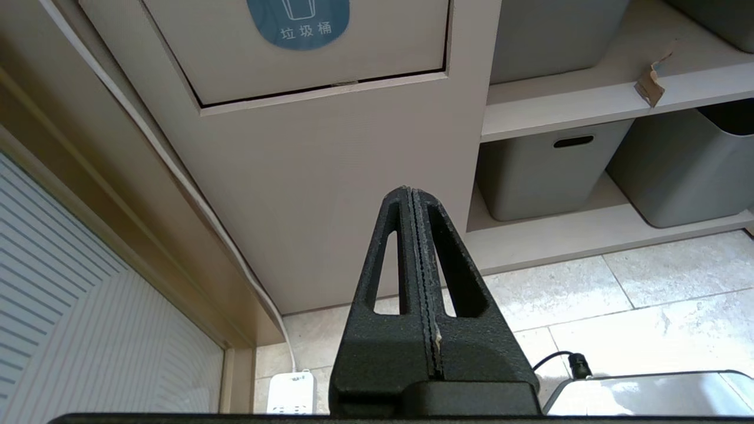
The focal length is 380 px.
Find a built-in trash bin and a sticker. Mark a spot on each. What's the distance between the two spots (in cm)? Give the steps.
Built-in trash bin: at (681, 165), depth ~ 77.3 cm
Sticker: at (299, 24), depth ~ 39.2 cm
Difference across the image ~ 71.3 cm
Depth difference = 77.3 - 39.2 = 38.1 cm
Distance = sqrt(difference across the image**2 + depth difference**2) = sqrt(71.3**2 + 38.1**2) = 80.8 cm
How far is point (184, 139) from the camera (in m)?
0.472
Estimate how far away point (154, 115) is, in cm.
43.9
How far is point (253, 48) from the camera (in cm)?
40.6
